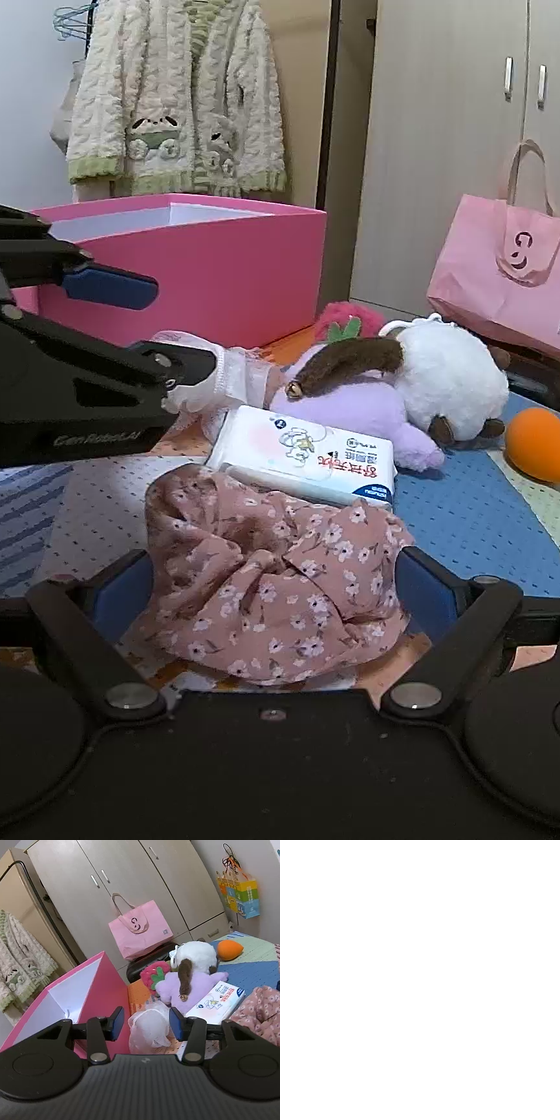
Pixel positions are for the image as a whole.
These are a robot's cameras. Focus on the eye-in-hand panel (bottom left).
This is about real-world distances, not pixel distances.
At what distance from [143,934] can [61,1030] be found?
0.860 m

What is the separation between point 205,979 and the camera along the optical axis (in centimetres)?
22.3

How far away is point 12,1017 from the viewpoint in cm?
70.4

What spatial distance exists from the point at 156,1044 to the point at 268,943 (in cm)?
29.8

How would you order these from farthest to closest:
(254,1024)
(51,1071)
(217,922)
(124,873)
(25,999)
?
(217,922)
(124,873)
(25,999)
(254,1024)
(51,1071)

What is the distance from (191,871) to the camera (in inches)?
34.44

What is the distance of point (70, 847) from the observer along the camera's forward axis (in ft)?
2.380

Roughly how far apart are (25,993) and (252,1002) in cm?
102.0

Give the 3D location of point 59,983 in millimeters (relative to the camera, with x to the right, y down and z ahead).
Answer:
(-216, 11, 393)

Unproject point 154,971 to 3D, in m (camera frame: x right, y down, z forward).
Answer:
(0.026, -0.015, 0.292)

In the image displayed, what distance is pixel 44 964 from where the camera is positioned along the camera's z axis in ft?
3.185

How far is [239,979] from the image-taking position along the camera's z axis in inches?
8.78

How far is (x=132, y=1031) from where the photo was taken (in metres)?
0.189

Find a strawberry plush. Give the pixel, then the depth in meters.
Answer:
(151,973), 0.293 meters

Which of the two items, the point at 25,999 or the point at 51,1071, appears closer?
the point at 51,1071

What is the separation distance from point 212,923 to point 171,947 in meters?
0.447

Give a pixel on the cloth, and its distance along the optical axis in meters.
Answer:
[272,1012], 0.114 meters

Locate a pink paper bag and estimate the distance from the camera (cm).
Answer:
(141,930), 89.3 cm

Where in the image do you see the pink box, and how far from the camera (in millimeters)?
(100, 991), 227 millimeters

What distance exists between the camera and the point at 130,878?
2.852ft

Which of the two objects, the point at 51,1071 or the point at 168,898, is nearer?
the point at 51,1071

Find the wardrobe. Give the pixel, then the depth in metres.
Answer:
[143,883], 0.890 metres

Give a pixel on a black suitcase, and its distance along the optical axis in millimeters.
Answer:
[155,954], 908 millimeters
